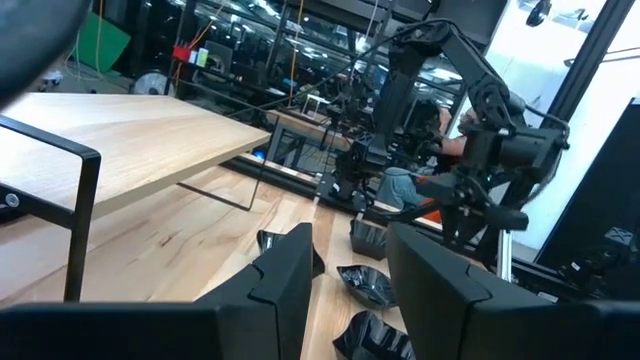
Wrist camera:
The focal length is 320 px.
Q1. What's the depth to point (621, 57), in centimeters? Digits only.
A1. 302.7

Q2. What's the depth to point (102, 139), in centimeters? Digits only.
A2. 27.6

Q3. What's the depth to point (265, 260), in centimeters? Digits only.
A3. 7.6

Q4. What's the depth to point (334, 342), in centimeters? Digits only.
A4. 34.2

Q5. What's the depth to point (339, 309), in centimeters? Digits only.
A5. 41.3

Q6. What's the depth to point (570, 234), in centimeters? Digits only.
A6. 227.8

